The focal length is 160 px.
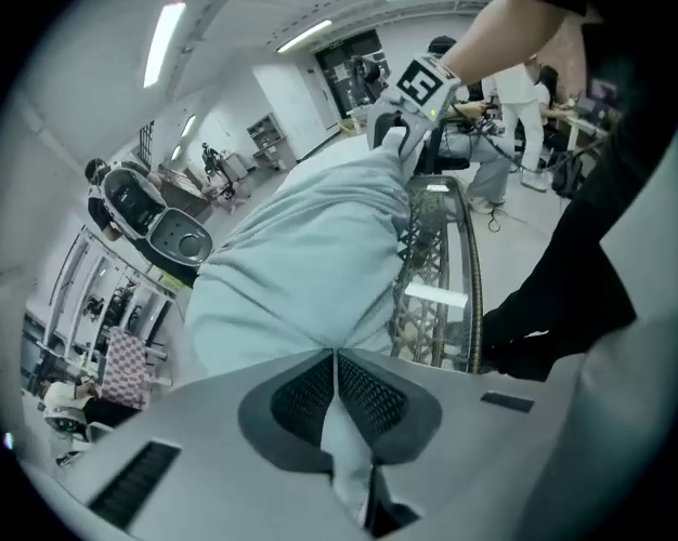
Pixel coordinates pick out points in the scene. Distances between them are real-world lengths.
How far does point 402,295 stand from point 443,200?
0.277 m

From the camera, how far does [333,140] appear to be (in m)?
3.747

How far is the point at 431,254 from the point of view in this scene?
288 millimetres

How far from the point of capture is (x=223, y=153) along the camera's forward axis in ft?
11.905

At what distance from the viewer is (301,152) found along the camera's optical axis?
10.517 ft

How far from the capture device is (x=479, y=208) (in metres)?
0.999

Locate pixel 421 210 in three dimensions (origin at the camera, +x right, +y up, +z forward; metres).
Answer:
(0.201, 0.146, 0.359)

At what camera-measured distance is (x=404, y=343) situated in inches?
8.67

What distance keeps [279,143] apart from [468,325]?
4.118 metres

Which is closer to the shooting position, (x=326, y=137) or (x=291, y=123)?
(x=291, y=123)

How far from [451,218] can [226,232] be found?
3235mm

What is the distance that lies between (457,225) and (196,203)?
632.4 centimetres

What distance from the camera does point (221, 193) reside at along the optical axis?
282.6cm

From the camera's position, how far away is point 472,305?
202 millimetres

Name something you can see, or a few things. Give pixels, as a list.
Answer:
- pale blue-grey fabric pillowcase (298, 273)

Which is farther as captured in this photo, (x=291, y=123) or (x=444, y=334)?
(x=291, y=123)

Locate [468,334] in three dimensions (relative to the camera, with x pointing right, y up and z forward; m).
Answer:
(0.181, -0.091, 0.185)

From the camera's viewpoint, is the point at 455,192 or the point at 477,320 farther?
the point at 455,192
